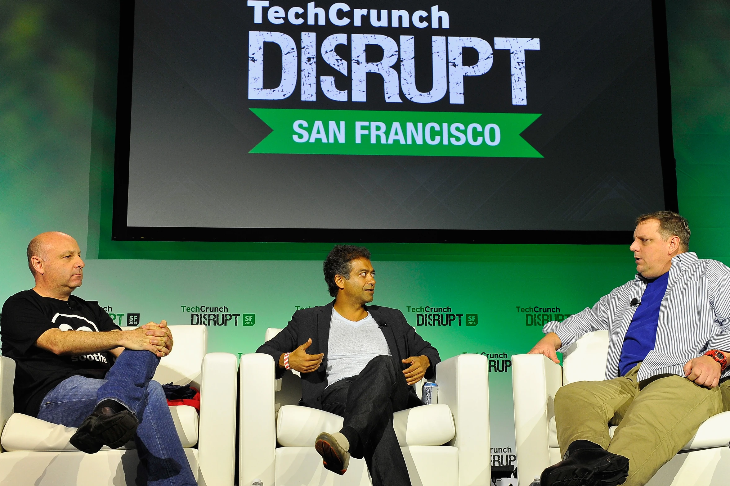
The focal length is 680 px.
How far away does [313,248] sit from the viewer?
12.9ft

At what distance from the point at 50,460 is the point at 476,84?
288 cm

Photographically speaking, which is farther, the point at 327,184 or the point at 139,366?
the point at 327,184

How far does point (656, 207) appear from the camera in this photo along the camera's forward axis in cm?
389

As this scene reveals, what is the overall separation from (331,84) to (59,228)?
5.68ft

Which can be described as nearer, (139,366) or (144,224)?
(139,366)

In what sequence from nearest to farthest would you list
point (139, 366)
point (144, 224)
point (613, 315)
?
point (139, 366) < point (613, 315) < point (144, 224)

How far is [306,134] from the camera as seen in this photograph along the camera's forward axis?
151 inches

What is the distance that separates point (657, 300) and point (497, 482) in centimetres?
138

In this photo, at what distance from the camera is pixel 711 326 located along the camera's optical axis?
2.58m

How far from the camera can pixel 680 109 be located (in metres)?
4.22

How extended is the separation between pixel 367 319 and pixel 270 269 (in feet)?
3.20

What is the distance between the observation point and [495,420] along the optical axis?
3.89 metres

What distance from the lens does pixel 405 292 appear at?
3943 millimetres

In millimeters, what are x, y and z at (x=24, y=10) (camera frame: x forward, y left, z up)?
(3959, 1989, 1358)

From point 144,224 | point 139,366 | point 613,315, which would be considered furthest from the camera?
point 144,224

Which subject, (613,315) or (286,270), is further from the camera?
(286,270)

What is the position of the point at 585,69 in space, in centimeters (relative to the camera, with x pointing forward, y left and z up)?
(399, -130, 102)

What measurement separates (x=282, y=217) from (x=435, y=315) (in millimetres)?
1054

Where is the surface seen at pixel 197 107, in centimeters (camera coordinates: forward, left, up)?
(377, 93, 75)

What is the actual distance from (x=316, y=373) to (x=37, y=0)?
286cm

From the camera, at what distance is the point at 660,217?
9.29 ft

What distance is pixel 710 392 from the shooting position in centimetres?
236
